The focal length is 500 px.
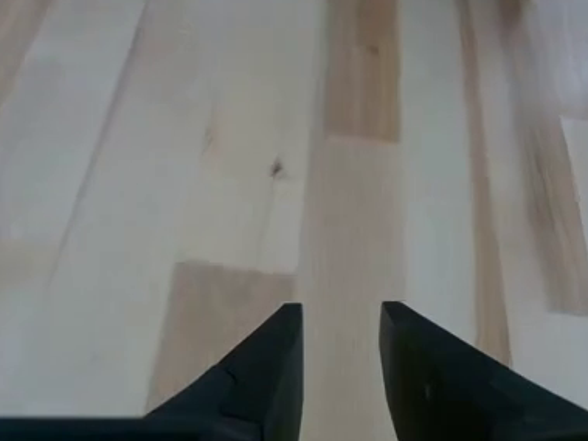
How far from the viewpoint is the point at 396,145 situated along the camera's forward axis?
23.7 cm

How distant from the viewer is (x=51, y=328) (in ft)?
0.575

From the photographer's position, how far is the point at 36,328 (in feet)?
0.572

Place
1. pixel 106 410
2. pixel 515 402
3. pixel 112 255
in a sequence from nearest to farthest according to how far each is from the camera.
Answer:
pixel 515 402 → pixel 106 410 → pixel 112 255

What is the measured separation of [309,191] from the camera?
8.56 inches

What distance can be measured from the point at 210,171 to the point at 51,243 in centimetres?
6.8

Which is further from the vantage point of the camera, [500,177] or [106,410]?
[500,177]

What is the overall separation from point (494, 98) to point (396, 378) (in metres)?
0.210

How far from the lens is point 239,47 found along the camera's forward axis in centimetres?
25.4

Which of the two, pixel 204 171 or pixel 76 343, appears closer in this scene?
pixel 76 343

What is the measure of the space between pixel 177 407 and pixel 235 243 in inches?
5.47

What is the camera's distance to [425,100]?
254mm

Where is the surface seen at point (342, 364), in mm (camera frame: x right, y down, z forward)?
(18, 53, 183)

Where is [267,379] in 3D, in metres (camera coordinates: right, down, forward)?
(-0.004, 0.022, 0.069)

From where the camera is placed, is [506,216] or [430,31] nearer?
[506,216]

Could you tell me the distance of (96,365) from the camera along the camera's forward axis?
17.1 centimetres

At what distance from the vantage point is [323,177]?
22.2 centimetres

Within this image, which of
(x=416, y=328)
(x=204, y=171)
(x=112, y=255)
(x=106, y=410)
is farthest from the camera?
(x=204, y=171)

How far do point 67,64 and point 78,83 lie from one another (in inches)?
0.49

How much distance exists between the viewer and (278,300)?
0.628 ft

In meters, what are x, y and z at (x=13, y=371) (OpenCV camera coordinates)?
(-0.094, 0.051, 0.167)

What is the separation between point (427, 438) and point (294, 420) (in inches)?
0.86

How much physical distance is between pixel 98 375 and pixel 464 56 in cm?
23.7
